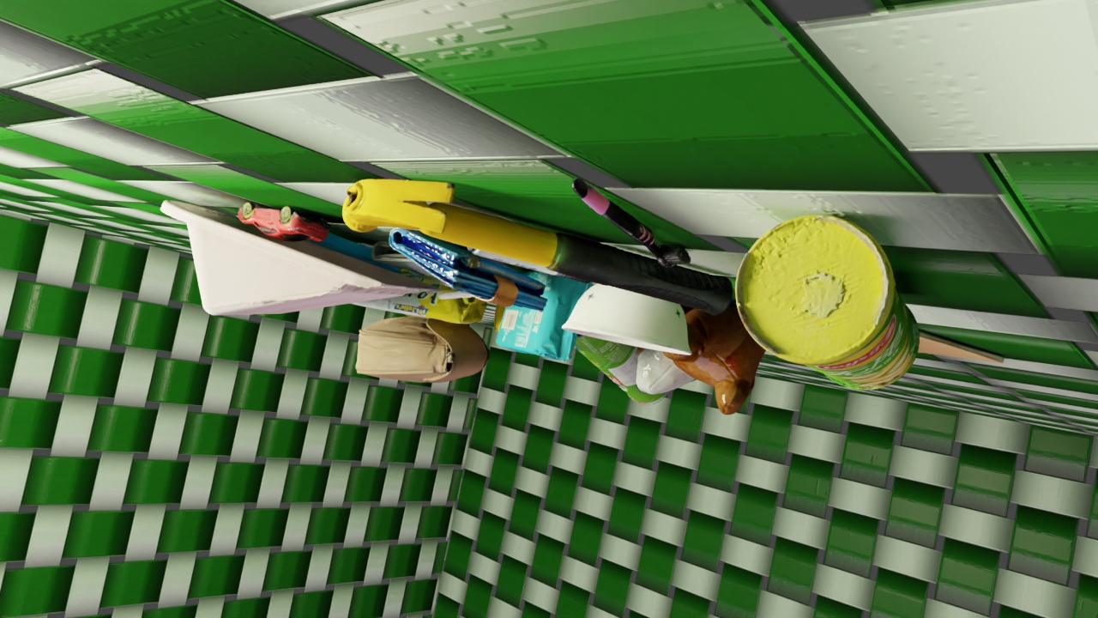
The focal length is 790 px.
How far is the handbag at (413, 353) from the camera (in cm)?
110.5
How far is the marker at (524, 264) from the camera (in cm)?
70.9
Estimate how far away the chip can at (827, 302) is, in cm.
45.9
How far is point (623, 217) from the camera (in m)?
0.464
